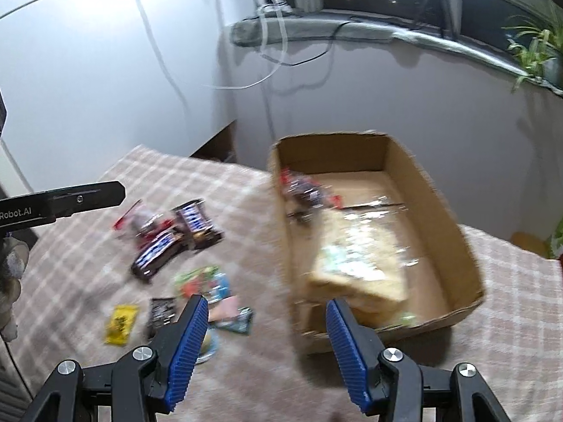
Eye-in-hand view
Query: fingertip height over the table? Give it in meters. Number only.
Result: 0.108
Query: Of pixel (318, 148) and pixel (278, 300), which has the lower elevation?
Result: pixel (278, 300)
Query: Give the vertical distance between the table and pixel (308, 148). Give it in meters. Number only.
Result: 0.045
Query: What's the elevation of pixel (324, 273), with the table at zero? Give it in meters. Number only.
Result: 0.073
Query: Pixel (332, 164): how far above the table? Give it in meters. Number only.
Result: 0.018
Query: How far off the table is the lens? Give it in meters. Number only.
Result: 0.228
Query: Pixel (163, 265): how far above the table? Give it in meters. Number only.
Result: 0.000
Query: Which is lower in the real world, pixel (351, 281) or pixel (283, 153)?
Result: pixel (283, 153)
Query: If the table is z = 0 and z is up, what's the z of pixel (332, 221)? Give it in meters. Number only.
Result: 0.055
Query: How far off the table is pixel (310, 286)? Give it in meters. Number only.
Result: 0.068
